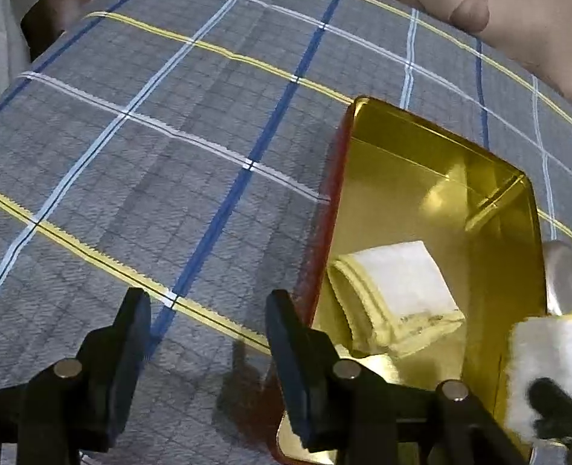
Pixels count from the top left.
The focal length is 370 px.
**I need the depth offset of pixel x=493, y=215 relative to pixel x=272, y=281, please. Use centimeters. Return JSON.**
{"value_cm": 7.2}

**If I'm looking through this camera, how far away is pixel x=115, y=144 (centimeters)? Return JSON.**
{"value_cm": 23.6}

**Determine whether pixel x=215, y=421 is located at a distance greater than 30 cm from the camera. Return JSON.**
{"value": false}

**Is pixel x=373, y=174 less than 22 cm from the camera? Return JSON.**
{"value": false}

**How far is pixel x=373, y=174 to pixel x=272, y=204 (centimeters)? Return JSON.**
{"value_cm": 8.9}

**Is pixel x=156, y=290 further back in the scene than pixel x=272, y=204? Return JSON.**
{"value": false}

